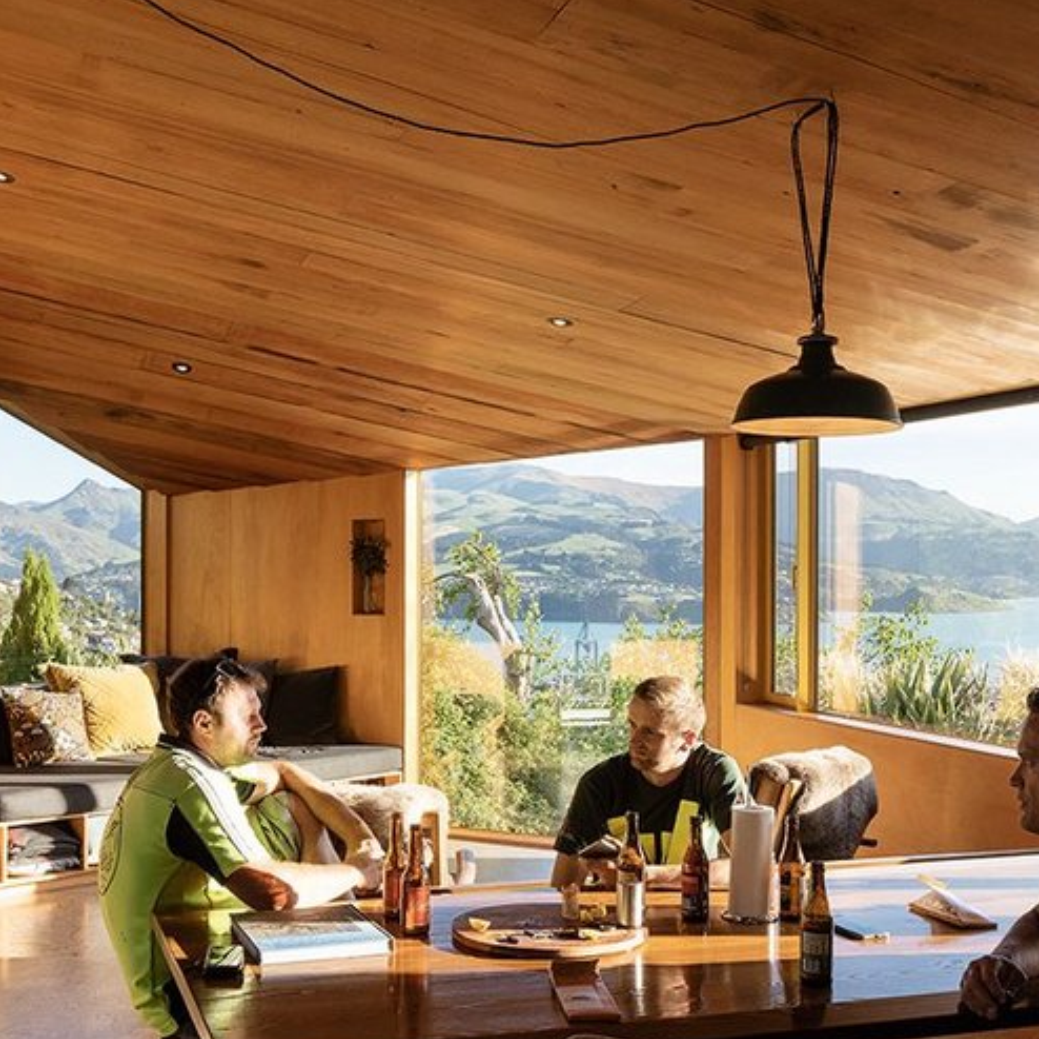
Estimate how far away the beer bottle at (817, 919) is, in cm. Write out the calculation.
Endpoints: (817, 863), (817, 990)
True size: about 22.7 cm
Size in the image = 990 - 863 = 127 px
Focal length: about 1420 px
Distance = focal length * true size / size in the image = 1420 * 22.7 / 127 = 253.8 cm
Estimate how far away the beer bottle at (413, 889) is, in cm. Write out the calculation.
Endpoints: (417, 825), (414, 939)
True size: about 23.3 cm
Size in the image = sqrt((417 - 414)^2 + (939 - 825)^2) = 114 px
Distance = focal length * true size / size in the image = 1420 * 23.3 / 114 = 290.2 cm
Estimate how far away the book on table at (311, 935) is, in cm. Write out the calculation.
Endpoints: (235, 940), (385, 929)
True size: about 29.2 cm
Size in the image = sqrt((385 - 235)^2 + (940 - 929)^2) = 150 px
Distance = focal length * true size / size in the image = 1420 * 29.2 / 150 = 276.4 cm
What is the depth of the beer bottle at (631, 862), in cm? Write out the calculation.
Endpoints: (631, 811), (631, 928)
True size: about 23.5 cm
Size in the image = 928 - 811 = 117 px
Distance = focal length * true size / size in the image = 1420 * 23.5 / 117 = 285.2 cm
